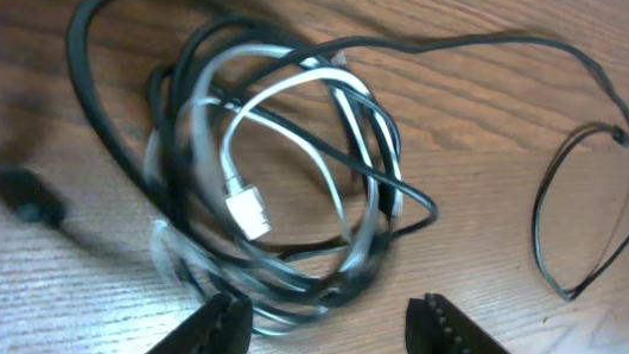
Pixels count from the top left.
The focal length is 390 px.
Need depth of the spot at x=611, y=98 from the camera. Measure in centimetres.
roughly 35.3 cm
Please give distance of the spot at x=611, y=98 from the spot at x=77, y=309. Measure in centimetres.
roughly 44.6 cm
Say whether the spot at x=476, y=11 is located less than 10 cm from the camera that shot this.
no
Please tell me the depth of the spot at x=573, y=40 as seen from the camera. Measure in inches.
roughly 12.1 in
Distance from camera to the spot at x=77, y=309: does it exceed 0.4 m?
no
